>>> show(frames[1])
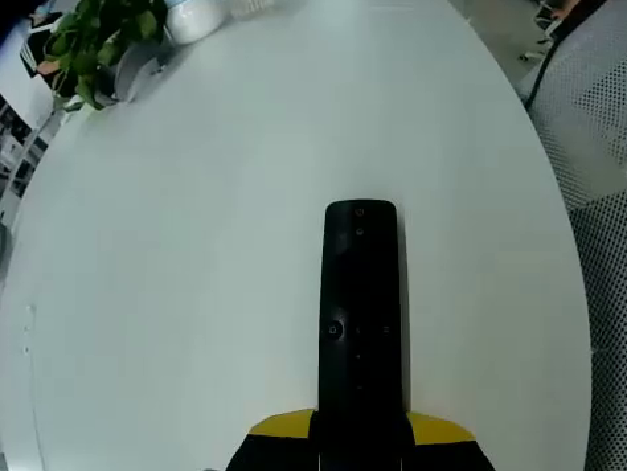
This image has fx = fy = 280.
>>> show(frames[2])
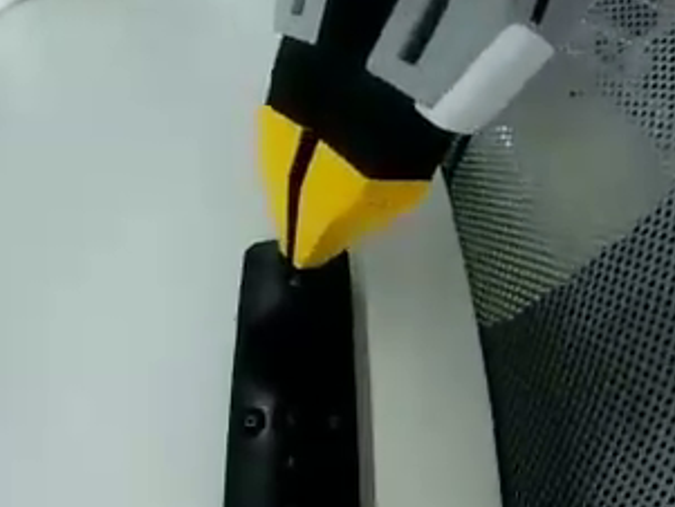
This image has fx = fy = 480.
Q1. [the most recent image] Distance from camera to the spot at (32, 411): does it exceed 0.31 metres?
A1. no

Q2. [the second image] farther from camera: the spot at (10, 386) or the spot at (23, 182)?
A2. the spot at (23, 182)

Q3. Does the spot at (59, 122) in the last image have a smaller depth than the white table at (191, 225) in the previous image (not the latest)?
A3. no

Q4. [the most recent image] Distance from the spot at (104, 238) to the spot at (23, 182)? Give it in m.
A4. 0.077 metres

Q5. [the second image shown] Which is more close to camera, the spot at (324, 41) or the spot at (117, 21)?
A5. the spot at (324, 41)

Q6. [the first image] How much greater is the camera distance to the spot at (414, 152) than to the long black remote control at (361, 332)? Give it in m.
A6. 0.060 metres

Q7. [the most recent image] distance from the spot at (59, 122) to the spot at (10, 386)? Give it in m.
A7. 0.172 metres

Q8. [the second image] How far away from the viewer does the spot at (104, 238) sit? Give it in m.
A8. 0.187 metres

